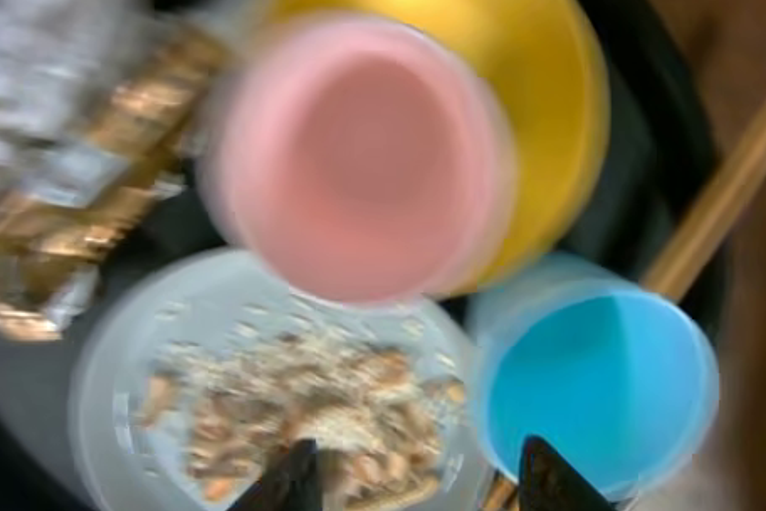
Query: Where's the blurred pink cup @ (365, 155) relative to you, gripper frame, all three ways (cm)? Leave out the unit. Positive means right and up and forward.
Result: -2.3, 1.9, 14.3
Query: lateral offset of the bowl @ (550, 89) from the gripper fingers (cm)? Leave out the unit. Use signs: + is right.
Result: 4.4
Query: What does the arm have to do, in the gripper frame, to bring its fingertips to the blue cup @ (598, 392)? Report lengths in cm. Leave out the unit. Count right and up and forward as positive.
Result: 7.1, -6.8, 10.7
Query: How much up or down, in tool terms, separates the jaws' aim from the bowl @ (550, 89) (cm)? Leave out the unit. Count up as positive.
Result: 4.6
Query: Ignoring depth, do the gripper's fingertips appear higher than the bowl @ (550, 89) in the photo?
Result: no
